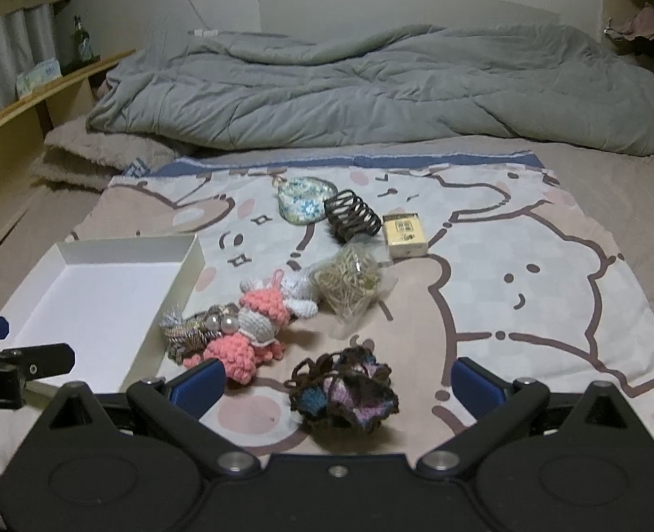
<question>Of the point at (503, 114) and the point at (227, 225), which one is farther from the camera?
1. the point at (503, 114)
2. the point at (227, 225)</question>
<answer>1</answer>
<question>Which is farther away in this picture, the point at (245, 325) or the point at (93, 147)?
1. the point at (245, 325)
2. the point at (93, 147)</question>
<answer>2</answer>
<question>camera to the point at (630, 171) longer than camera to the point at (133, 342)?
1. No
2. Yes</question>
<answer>2</answer>
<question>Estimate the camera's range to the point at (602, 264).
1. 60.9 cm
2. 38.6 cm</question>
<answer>2</answer>
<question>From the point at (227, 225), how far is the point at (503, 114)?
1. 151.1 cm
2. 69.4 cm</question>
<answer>2</answer>
